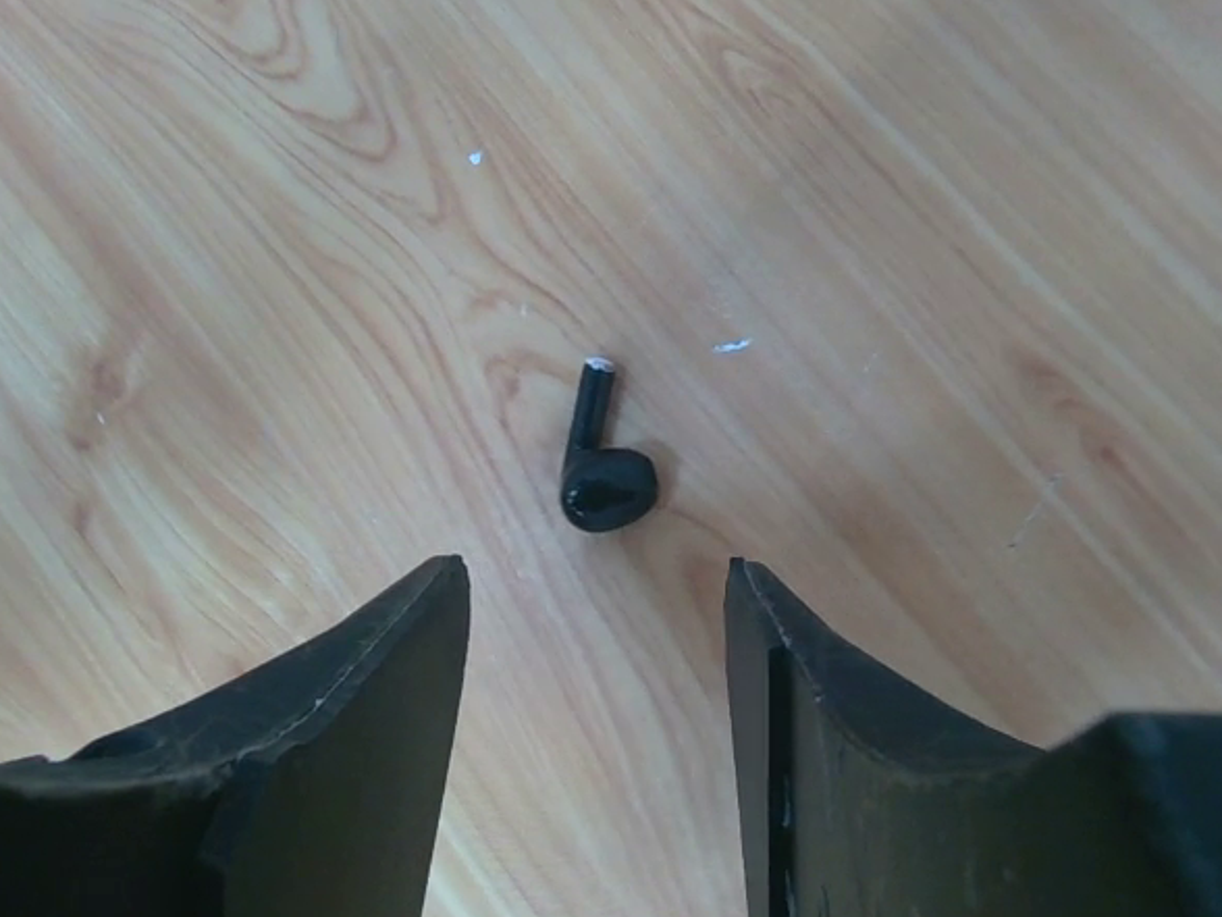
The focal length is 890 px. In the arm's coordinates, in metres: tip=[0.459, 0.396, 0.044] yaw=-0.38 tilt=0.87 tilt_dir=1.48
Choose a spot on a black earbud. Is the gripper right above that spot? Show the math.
Black earbud: at (607, 473)
Where the gripper would land: (631, 559)
Error right in the image ≈ -0.003 m
Error up in the image ≈ 0.017 m
Image right, in the arm's axes = (cos(yaw), sin(yaw)) = (cos(-0.38), sin(-0.38)) = (0.929, -0.371)
Image up, in the arm's axes = (-sin(yaw), cos(yaw)) = (0.371, 0.929)
Move = error right × image right + error up × image up = -0.003 × (0.929, -0.371) + 0.017 × (0.371, 0.929) = (0.004, 0.017) m
Target = tip + move = (0.459, 0.396) + (0.004, 0.017) = (0.463, 0.413) m
Length of the move = √(0.004² + 0.017²) = 0.017 m
Lined up (within 0.02 m)? 0.017 < 0.02, so yes
